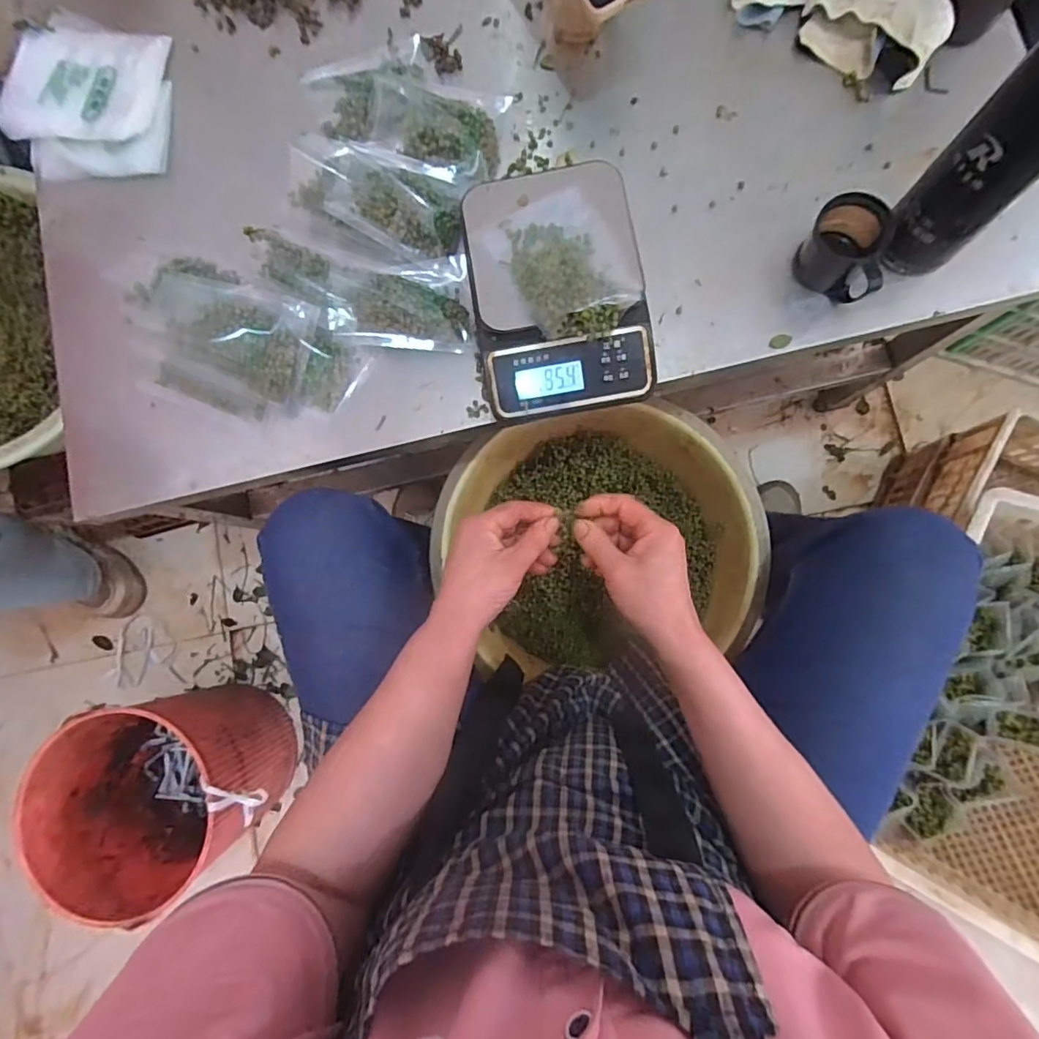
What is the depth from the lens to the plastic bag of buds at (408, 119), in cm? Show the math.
Edge pixels: (305, 82), (498, 137)
True size parallel to the image plane ≈ 19.7 cm
Size in pixels = √((498 - 305)² + (137 - 82)²) = 201 px
Focal length ≈ 540 px
Distance = focal length · true size / size in pixels = 540 · 19.7 / 201 = 52.9 cm
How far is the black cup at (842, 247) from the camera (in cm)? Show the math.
Edge pixels: (844, 193), (844, 304)
True size parallel to the image plane ≈ 9.8 cm
Size in pixels = 304 - 193 = 111 px
Distance = focal length · true size / size in pixels = 540 · 9.8 / 111 = 47.7 cm
